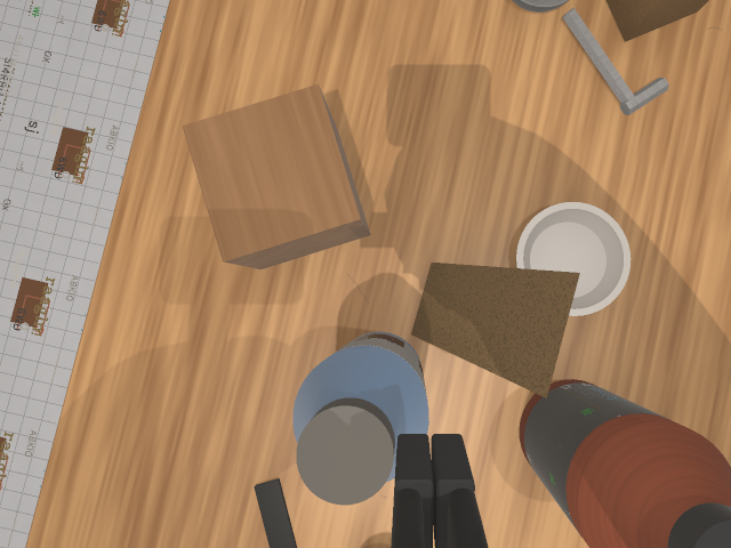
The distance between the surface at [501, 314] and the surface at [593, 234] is 12.5 cm.
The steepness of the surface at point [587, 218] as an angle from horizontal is 57 degrees.
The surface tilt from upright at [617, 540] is 32 degrees.
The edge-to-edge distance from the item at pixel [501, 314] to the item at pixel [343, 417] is 0.5 cm.
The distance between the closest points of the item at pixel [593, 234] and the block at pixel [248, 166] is 9.0 cm.
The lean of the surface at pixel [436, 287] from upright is 21 degrees.
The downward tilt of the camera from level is 84 degrees.
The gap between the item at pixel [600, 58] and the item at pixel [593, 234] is 6.7 cm.
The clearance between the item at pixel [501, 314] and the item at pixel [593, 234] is 0.5 cm.
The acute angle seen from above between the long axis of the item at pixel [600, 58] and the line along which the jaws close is 57 degrees.
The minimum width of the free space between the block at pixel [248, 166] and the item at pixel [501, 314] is 4.2 cm.
